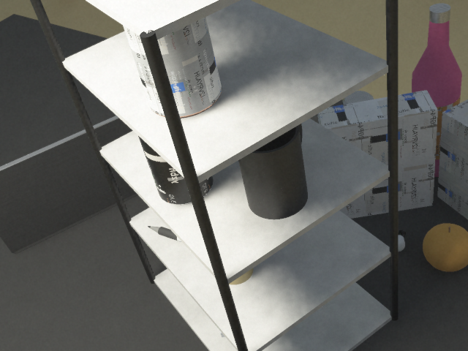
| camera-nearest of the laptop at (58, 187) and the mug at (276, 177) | mug |
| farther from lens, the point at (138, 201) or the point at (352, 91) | point at (138, 201) |
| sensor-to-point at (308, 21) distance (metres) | 2.89 |
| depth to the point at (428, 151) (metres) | 0.91 |
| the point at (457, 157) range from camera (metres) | 0.91 |
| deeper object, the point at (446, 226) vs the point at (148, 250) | point at (148, 250) |
